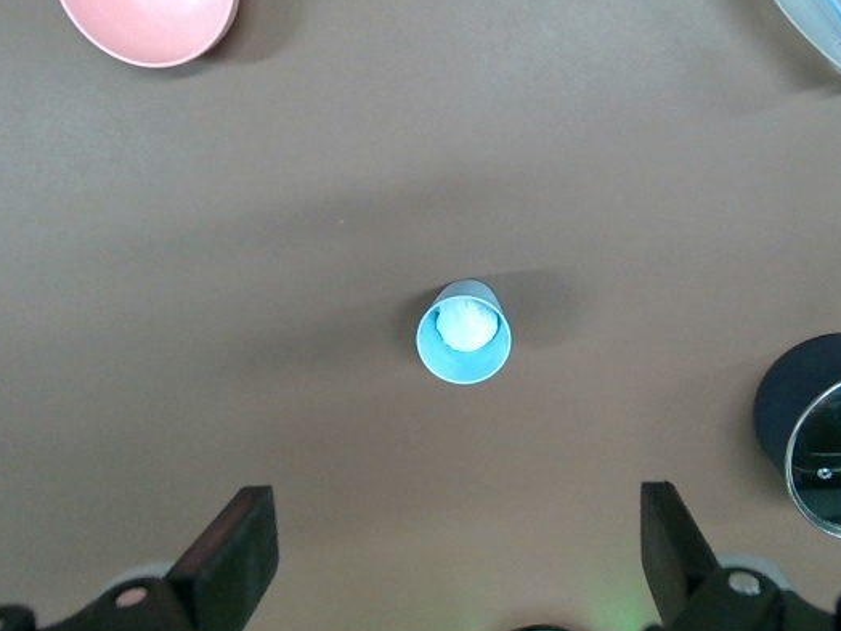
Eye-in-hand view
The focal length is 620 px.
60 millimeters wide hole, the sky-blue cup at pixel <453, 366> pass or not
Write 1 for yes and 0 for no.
0
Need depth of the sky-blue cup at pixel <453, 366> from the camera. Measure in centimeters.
It's about 54.0 centimeters away.
